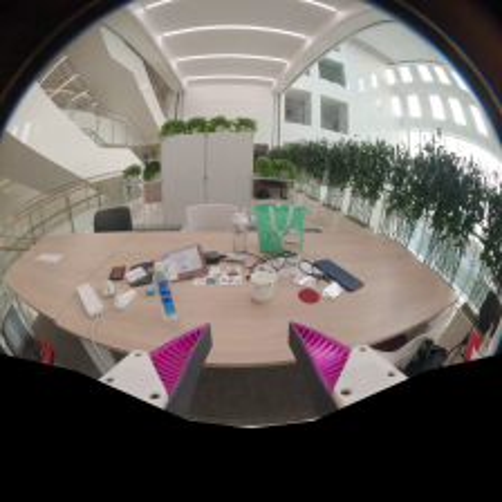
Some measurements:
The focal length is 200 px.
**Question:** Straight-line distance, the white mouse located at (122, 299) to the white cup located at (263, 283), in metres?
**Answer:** 0.536 metres

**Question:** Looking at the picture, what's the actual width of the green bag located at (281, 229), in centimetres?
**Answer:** 24.4 centimetres

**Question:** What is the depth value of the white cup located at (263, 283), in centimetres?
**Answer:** 67.4 centimetres

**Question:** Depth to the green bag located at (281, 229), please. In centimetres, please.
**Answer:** 104.8 centimetres

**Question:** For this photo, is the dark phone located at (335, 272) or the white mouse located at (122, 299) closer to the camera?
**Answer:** the white mouse

